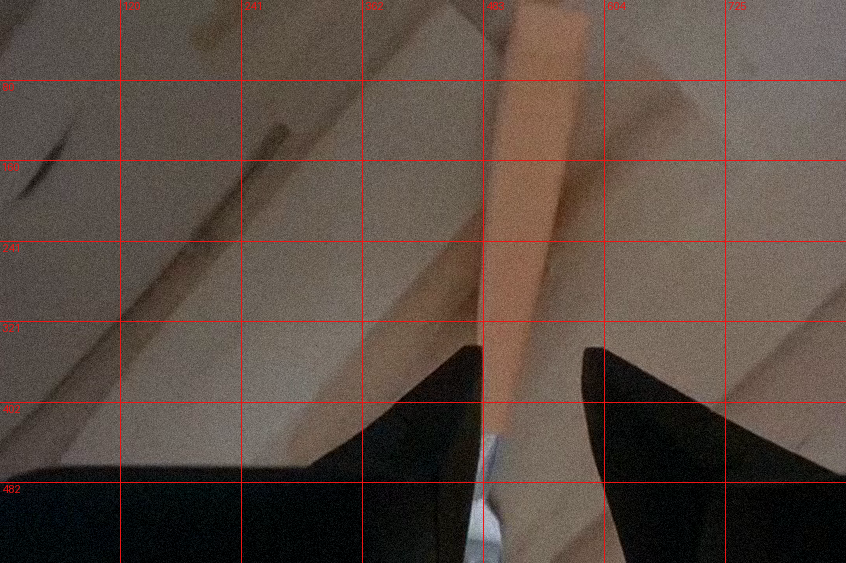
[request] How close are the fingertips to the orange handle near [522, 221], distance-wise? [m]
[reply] 0.040 m
